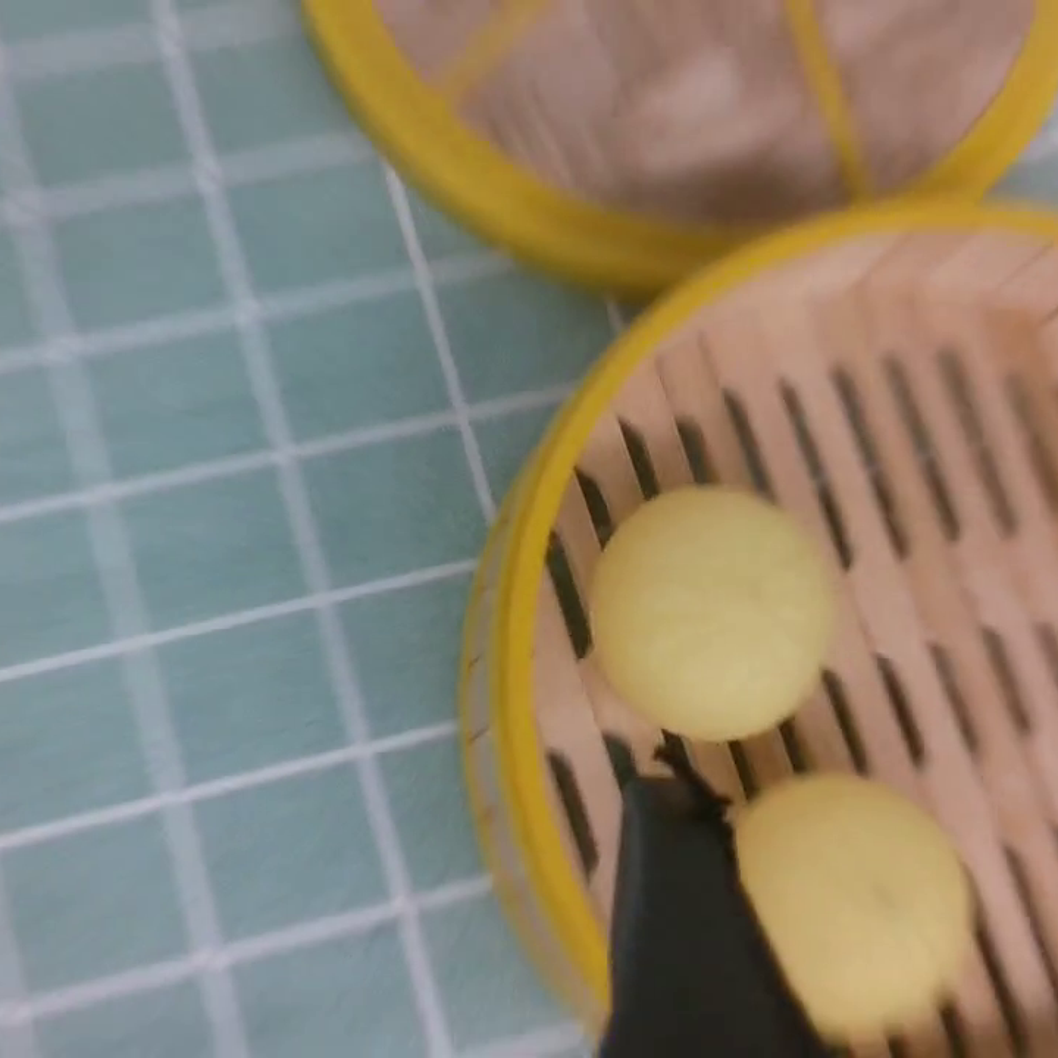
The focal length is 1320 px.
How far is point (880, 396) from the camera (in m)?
0.336
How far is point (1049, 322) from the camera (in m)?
0.321
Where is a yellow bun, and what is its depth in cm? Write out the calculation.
Pixel: (711, 585)
Edges: (676, 731), (744, 492)
Size in the image = √((744 - 676)² + (731 - 492)²) = 248 px
Real size ≈ 5.5 cm
Distance = focal length × real size / size in the image = 1320 × 5.5 / 248 = 29.3 cm
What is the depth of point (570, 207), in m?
0.340
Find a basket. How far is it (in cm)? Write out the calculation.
Pixel: (626, 130)
Edges: (382, 147), (1023, 147)
Size in the image = 1023 - 382 = 641 px
Real size ≈ 16.9 cm
Distance = focal length × real size / size in the image = 1320 × 16.9 / 641 = 34.8 cm
